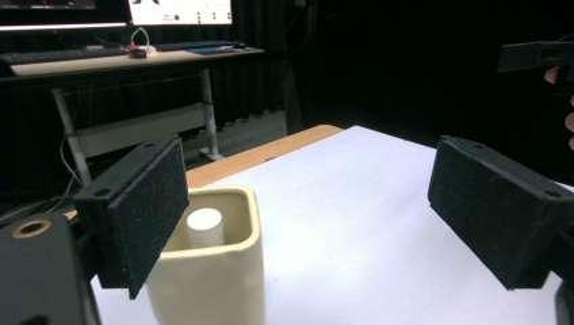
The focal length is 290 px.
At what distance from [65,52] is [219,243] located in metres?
1.44

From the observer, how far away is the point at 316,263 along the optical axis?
319mm

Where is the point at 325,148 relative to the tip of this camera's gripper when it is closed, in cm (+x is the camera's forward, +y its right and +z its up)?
(48.4, 6.8, 3.2)

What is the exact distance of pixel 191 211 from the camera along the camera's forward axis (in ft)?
0.83

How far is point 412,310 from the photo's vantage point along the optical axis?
0.872 feet

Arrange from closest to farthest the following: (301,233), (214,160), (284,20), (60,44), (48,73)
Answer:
1. (301,233)
2. (48,73)
3. (60,44)
4. (214,160)
5. (284,20)

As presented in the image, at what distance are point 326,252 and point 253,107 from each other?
241.6cm

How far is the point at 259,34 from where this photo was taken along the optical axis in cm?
246.2

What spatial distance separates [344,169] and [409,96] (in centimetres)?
86.5

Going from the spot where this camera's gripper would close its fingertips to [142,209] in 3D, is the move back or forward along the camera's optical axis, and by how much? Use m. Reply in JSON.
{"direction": "back", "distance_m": 0.043}

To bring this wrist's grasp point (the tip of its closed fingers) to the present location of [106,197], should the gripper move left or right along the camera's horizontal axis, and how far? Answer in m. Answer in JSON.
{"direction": "left", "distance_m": 0.046}

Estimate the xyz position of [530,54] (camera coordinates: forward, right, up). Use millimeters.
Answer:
(272, 227, 101)

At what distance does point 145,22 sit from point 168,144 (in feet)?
5.52

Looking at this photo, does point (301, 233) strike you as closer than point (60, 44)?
Yes

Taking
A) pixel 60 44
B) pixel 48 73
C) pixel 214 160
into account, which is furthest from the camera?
pixel 214 160

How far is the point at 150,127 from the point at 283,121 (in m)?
1.25

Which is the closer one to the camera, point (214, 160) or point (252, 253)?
point (252, 253)

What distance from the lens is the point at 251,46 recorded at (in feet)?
8.01

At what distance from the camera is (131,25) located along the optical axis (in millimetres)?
1428

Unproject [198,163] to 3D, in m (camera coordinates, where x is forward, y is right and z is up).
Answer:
(1.919, -0.578, -0.001)

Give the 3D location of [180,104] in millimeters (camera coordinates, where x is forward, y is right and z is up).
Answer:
(2108, -763, 417)

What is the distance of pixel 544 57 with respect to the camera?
10.77 inches

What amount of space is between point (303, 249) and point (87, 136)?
1.53 metres

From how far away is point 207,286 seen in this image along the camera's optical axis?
195 millimetres

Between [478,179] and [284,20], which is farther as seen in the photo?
[284,20]

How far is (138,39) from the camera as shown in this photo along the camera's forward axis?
151.0 cm

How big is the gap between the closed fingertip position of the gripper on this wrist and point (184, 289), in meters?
0.14
